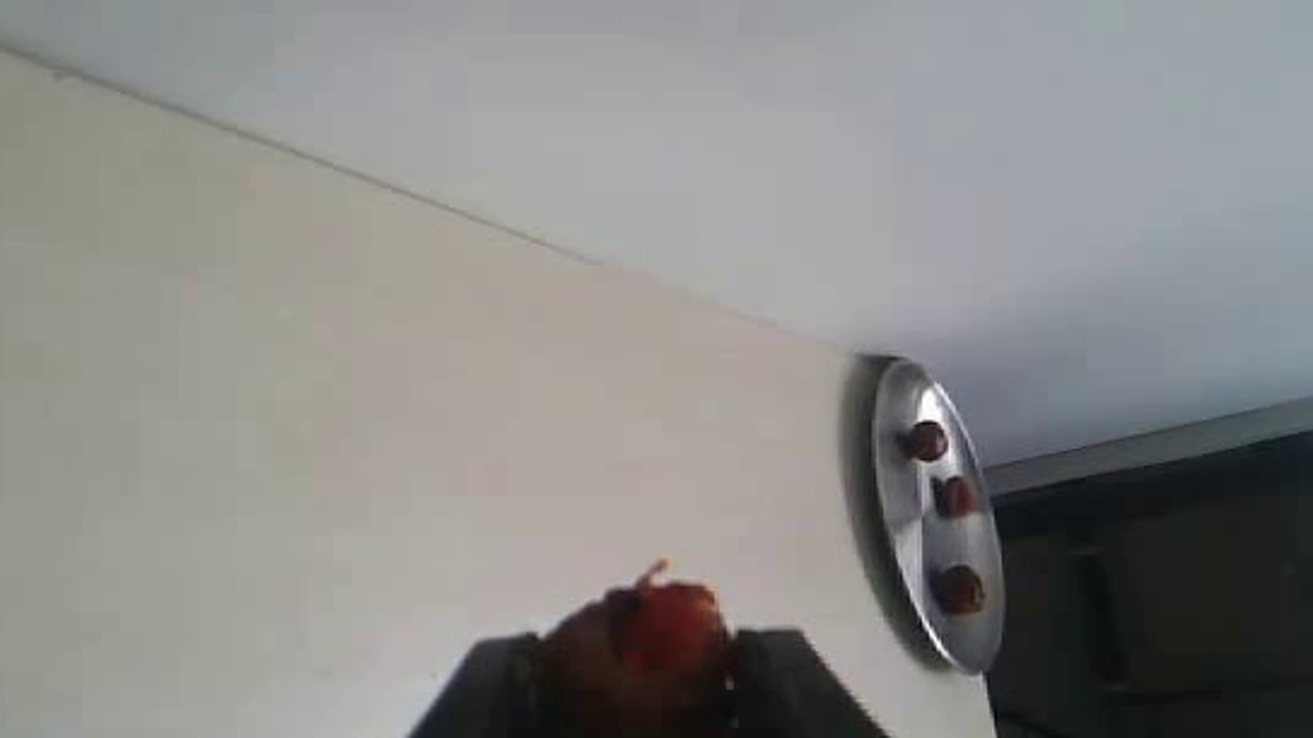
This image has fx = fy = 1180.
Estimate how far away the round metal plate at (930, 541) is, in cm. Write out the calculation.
Actual size ≈ 20.0 cm
Edges: (902, 361), (969, 672)
Apparent size = sqrt((969 - 902)^2 + (672 - 361)^2) = 318 px
Distance = focal length * actual size / apparent size = 1180 * 20.0 / 318 = 74.2 cm
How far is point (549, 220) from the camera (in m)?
0.462
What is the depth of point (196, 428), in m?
0.317
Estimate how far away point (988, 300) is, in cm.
67.8
